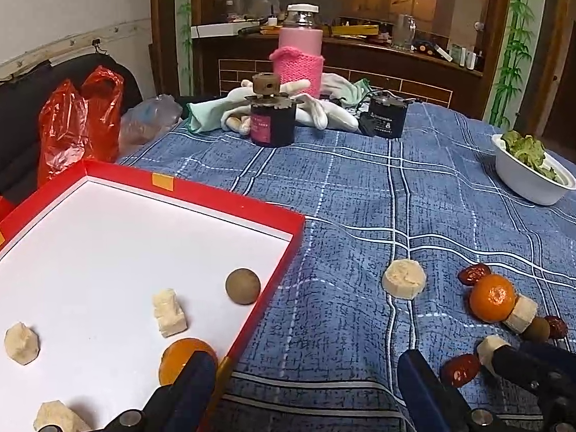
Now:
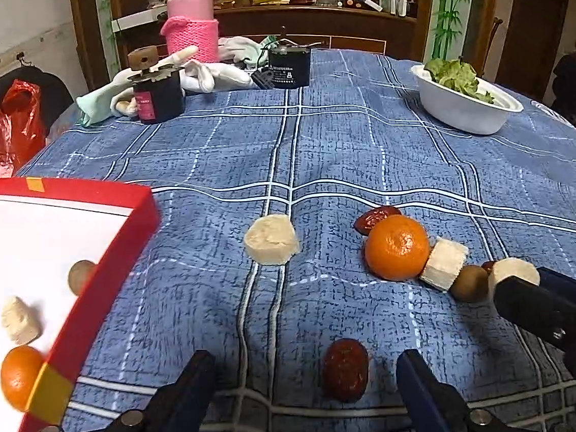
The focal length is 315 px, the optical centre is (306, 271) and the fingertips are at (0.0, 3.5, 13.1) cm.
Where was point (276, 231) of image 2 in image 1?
[411, 273]
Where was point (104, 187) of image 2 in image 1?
[250, 203]
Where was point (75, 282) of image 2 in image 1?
[236, 287]
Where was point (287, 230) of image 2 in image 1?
[419, 273]
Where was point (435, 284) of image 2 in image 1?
[514, 328]
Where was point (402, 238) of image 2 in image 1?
[501, 292]
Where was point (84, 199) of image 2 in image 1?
[224, 209]
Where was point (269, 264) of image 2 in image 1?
[400, 297]
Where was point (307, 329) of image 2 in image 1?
[434, 354]
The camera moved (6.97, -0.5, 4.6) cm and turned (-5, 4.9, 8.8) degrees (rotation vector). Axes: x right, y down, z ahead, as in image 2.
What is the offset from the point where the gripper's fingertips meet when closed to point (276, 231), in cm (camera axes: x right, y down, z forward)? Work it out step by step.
Same point in image 1: (411, 273)
Lens distortion: small
With the camera's turn undone = (411, 273) rotated by (5, -4.9, -8.8) degrees = (379, 232)
Disparity in x = 379 - 276 = 103 px
Pixels from centre = 379 - 306 = 73 px
Depth = (focal length × move right - pixels from centre × move ahead) / disparity = (315 × 6.97 - 73 × 4.6) / 103 = (2195.55 - 335.8) / 103 = 1859.75 / 103 = 18.1 cm
Right of the camera = (x - centre x) × depth / focal length = (276 - 306) × 18.1 / 315 = -1.7 cm
Down from the camera = (y - centre y) × depth / focal length = (231 - 271) × 18.1 / 315 = -2.3 cm
Offset = (right, down, depth) - fingertips = (-1.7, -2.3, 18.1) - (0.0, 3.5, 13.1) = (-1.7, -5.8, 5.0) cm
If I closed now, would that point be between the fingertips? no
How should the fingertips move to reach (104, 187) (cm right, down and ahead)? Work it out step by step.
Same point in image 1: (250, 203)
Lens distortion: too large to triangulate
Depth by eye ≈ 17.9 cm
Right of the camera ≈ -14.0 cm
Down from the camera ≈ -5.8 cm
Offset = (right, down, depth) - fingertips = (-14.0, -5.8, 17.9) - (0.0, 3.5, 13.1) = (-14.0, -9.3, 4.8) cm
If I closed now, would that point be between the fingertips? no
